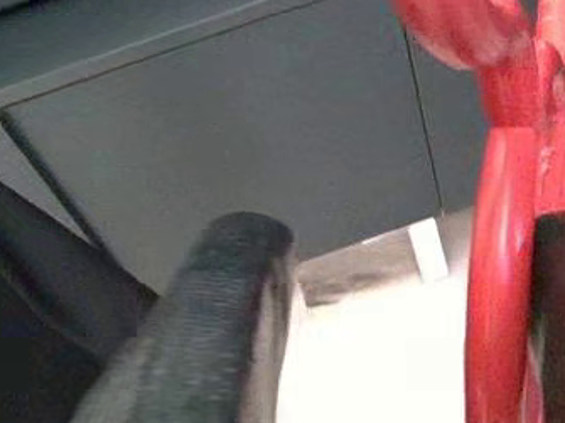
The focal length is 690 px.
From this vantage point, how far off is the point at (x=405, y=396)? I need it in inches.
36.1 inches.

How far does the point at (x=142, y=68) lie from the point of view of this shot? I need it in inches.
25.0 inches.

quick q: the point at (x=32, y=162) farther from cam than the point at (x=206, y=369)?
Yes.

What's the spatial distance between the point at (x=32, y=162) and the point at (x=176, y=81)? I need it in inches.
6.5 inches.

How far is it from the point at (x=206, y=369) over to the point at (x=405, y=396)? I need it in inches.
35.6 inches.

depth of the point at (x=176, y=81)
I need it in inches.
25.6 inches.

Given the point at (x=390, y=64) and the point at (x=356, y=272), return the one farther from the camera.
The point at (x=356, y=272).

